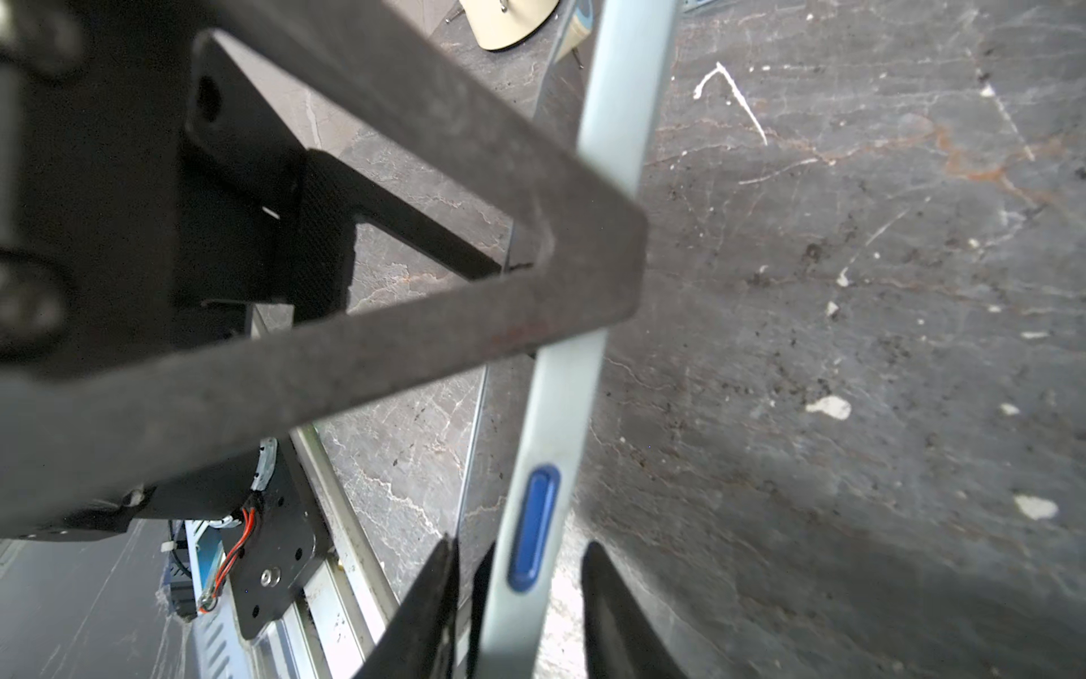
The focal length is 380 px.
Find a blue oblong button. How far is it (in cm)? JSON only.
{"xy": [533, 517], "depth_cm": 6.1}
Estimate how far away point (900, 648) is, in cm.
11.4
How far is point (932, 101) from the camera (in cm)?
16.4
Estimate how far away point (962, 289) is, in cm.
13.7
